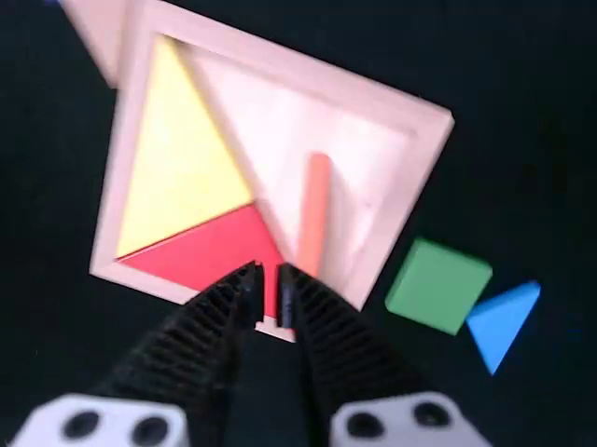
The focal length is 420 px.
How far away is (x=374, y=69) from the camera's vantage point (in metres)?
0.169

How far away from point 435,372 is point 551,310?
0.064 meters

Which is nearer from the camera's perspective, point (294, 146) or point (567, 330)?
point (294, 146)

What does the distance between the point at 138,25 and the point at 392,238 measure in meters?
0.136

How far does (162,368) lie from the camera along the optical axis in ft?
0.287

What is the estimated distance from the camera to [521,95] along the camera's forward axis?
171mm

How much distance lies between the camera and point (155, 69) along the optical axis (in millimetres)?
170

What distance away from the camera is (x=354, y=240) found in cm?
19.3

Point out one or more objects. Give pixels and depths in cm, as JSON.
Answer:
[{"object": "yellow triangle", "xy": [182, 177], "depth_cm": 18.6}, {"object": "tray", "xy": [307, 83], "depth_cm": 17.0}, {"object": "green square", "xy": [439, 284], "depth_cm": 19.2}, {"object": "red triangle", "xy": [205, 256], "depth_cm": 19.7}]

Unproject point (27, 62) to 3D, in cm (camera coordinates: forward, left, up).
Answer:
(17.5, 10.9, 6.4)

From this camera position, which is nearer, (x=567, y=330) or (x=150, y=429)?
(x=150, y=429)

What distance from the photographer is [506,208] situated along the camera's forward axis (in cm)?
18.8

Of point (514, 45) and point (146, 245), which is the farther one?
point (146, 245)

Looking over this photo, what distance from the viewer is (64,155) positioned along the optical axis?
187 millimetres

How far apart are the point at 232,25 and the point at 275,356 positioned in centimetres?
15.8

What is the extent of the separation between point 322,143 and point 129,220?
9.4 centimetres

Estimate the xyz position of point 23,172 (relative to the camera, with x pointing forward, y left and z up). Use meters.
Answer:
(0.191, 0.121, 0.020)

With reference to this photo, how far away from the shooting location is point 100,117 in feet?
0.594
